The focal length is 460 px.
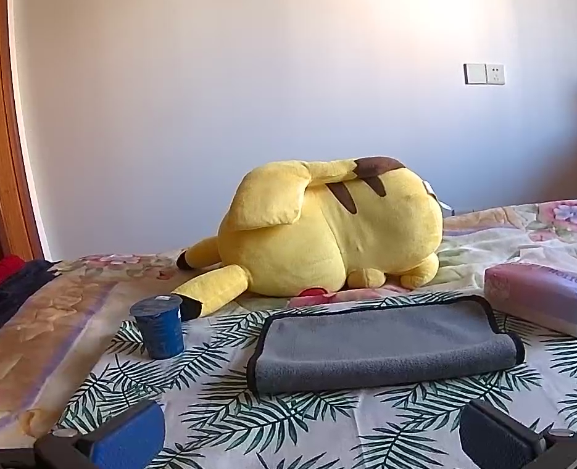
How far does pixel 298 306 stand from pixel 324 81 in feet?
4.040

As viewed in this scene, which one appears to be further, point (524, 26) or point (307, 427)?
point (524, 26)

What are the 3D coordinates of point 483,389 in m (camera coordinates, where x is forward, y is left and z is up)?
(0.412, -0.195, -0.151)

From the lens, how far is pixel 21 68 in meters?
1.699

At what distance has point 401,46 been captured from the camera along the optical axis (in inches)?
65.28

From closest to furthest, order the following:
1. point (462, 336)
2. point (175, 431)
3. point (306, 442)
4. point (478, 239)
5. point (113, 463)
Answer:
point (113, 463) → point (306, 442) → point (175, 431) → point (462, 336) → point (478, 239)

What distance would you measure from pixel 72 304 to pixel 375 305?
0.529 meters

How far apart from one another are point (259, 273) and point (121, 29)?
1448mm

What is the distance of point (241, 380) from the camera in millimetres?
493

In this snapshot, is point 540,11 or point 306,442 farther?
point 540,11

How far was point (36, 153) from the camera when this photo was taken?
1796 millimetres

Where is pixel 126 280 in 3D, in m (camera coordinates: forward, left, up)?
(0.895, 0.331, -0.087)

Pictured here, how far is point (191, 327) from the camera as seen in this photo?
0.640m

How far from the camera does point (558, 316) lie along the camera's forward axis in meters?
0.496

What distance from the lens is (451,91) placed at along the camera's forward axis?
1689 millimetres

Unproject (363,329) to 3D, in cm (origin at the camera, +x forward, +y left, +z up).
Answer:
(56.3, -9.3, -11.8)

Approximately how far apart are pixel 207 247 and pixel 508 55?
1.495 m

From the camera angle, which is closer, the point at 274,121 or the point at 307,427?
the point at 307,427

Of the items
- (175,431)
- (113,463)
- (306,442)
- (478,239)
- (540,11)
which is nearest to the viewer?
(113,463)

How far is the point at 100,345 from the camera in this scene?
63.6 cm

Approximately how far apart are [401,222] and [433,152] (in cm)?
111.8

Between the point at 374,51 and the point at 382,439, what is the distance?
1.598 metres

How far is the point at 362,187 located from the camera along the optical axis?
30.64 inches
